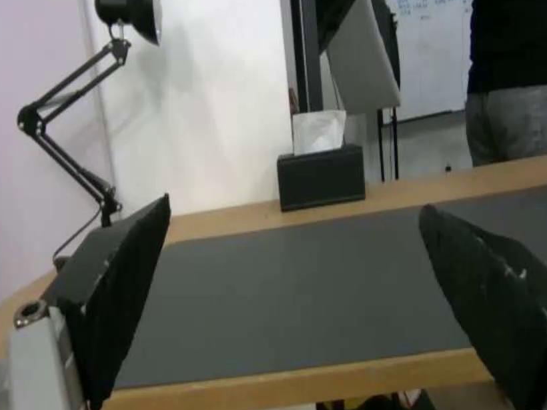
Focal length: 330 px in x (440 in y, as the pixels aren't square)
* **3D distance between point 206,15 and point 152,140:** 11.7 inches
* **far object point 206,15 vs point 425,79:** point 425,79
* **point 173,65 z distance from camera:** 35.2 inches
* **depth at point 152,140:** 36.2 inches
* **front-most of point 409,285, point 25,113:** point 409,285
